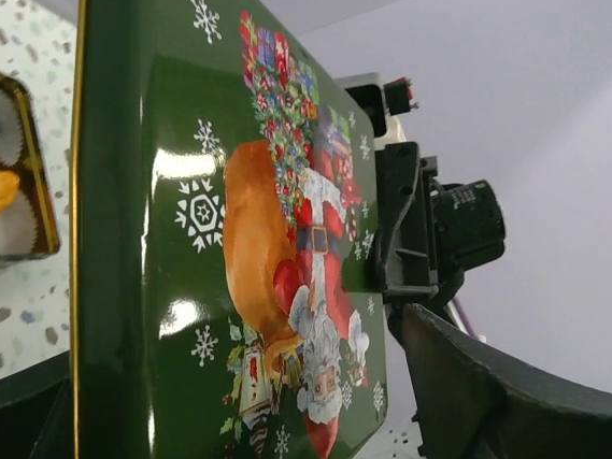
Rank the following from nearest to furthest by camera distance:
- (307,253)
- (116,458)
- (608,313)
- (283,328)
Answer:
(116,458) < (283,328) < (307,253) < (608,313)

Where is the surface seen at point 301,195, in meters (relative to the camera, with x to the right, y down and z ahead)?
(-0.001, -0.012, 0.151)

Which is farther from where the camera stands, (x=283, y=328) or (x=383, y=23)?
(x=383, y=23)

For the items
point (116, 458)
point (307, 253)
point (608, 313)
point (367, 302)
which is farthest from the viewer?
point (608, 313)

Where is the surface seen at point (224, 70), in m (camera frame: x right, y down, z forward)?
(-0.021, -0.041, 0.109)

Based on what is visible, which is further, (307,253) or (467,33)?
(467,33)

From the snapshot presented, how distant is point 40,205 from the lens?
400mm

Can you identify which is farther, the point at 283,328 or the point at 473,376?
the point at 283,328

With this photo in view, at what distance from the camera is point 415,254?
0.842 ft

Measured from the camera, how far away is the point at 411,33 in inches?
33.40

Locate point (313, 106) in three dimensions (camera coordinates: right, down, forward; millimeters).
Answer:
(3, -49, 168)

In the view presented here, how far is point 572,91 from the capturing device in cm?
78.8

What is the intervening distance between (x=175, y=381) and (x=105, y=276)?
25 mm

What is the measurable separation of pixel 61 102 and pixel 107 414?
55.9 cm

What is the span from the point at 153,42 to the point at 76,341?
0.060m

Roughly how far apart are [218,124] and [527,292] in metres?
0.868

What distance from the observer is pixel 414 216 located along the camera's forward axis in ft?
0.896

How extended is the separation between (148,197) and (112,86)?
0.022 meters

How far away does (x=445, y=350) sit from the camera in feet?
0.330

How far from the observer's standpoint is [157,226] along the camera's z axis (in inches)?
3.30

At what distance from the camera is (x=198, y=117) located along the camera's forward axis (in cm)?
10.0

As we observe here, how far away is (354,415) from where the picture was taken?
0.175m

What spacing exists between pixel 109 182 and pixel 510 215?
863 millimetres
